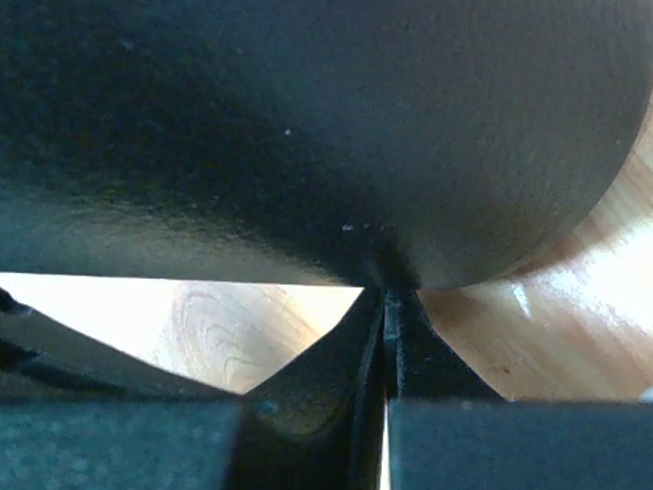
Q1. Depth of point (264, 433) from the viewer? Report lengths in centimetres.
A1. 4.0 cm

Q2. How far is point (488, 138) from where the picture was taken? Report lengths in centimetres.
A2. 9.0 cm

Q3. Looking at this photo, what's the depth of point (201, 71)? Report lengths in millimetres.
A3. 65 mm

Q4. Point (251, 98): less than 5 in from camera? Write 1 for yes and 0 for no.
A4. 1

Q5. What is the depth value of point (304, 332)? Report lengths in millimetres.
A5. 177 mm

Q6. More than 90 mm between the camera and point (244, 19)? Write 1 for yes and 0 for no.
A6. 0

